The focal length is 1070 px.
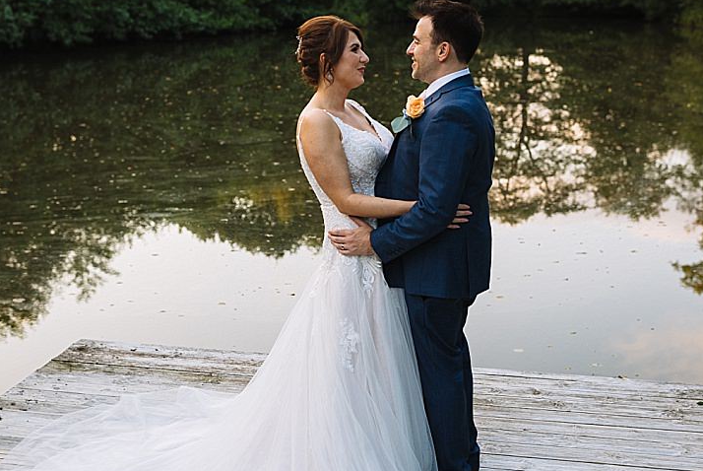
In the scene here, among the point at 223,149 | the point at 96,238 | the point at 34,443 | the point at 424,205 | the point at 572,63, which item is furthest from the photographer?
the point at 572,63

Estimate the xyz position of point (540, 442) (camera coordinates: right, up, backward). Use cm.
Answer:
(72, -80, -414)

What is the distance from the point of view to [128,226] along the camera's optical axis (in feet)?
30.9

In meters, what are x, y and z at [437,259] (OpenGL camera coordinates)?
(0.27, -0.08, -3.40)

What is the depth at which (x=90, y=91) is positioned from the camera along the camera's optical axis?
1899 centimetres

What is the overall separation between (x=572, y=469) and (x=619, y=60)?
22.3 meters

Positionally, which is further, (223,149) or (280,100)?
(280,100)

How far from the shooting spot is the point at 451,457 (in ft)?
11.6

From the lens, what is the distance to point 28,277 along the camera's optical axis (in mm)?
7736

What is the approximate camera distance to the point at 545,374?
4.90 metres

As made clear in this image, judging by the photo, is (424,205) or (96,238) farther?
(96,238)

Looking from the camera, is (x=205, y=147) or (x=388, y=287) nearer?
(x=388, y=287)

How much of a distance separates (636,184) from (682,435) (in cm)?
737

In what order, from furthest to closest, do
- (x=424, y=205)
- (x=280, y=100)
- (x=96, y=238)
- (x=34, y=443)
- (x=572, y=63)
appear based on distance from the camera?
(x=572, y=63) > (x=280, y=100) > (x=96, y=238) > (x=34, y=443) > (x=424, y=205)

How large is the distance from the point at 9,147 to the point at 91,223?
4331 millimetres

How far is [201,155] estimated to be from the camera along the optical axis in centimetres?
1291

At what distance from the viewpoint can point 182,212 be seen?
9.96 m

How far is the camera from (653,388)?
4.70m

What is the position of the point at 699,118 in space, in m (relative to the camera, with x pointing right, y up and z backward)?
(5.06, 1.70, -15.57)

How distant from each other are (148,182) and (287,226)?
8.41ft

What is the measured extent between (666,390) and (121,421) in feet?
7.60

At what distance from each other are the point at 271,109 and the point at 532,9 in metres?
30.7

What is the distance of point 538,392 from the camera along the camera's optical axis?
4688 mm
